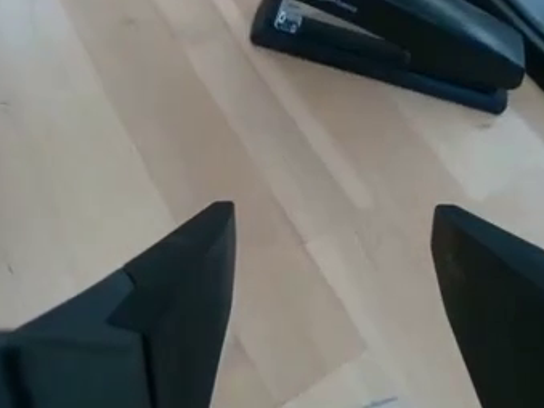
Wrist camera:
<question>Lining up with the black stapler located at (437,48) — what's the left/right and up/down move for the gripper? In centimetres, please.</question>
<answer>right by 7.4, up by 0.5</answer>
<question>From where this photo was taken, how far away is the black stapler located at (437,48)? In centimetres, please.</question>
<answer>28.3</answer>
